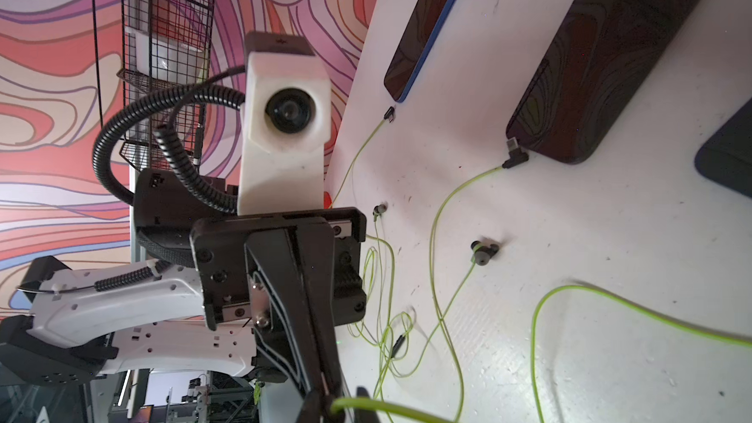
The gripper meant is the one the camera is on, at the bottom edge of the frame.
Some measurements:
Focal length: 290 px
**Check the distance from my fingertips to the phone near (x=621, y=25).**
Distance is 27.5 centimetres.

